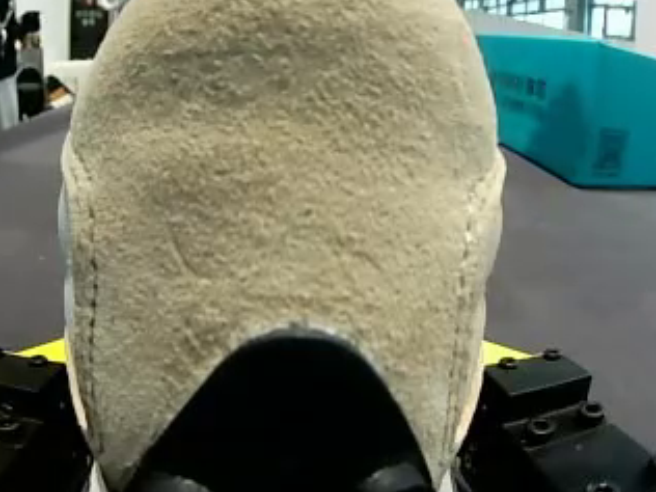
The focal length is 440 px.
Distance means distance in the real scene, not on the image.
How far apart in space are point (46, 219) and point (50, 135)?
9.85 inches

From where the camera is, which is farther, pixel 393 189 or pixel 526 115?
pixel 526 115

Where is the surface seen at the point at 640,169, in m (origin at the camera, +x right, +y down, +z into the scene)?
(0.338, -0.064, 0.377)

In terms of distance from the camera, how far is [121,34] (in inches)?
2.09

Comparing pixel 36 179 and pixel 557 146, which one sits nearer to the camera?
pixel 36 179

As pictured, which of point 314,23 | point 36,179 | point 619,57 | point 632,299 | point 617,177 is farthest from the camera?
point 617,177

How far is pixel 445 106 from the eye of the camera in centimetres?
6.0

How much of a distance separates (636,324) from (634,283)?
1.89 inches

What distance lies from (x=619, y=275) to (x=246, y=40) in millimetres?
260

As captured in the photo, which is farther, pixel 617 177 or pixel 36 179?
pixel 617 177

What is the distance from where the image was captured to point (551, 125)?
40.8 centimetres

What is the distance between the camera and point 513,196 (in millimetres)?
341

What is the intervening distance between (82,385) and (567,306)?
21.0 cm

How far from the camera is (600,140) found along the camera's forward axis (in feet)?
1.168

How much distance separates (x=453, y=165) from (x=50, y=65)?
4801 millimetres

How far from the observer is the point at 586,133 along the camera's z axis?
0.357 metres

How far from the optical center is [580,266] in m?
0.234

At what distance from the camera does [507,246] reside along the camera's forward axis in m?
0.256

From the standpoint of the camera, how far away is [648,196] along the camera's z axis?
0.366 metres

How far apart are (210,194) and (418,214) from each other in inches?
1.12

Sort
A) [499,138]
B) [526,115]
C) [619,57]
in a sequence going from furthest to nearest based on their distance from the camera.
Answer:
[499,138], [526,115], [619,57]

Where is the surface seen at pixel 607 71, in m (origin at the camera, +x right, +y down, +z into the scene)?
(0.268, -0.147, 0.325)

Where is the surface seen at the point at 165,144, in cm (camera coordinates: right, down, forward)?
(-2.2, -1.3, 5.4)
